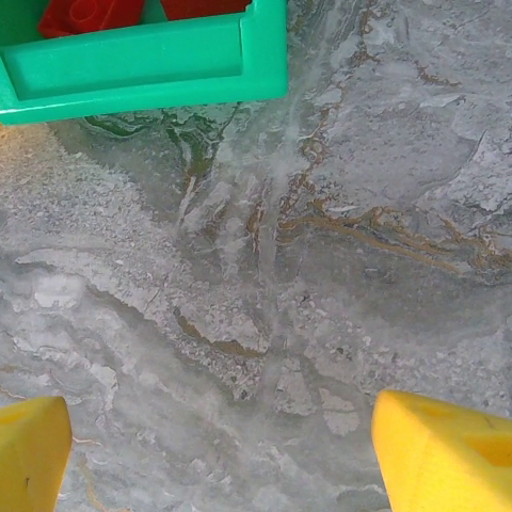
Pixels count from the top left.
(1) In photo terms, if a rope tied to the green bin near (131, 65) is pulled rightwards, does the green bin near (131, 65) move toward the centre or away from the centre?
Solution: toward the centre
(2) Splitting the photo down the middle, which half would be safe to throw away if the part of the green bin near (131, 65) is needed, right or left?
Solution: right
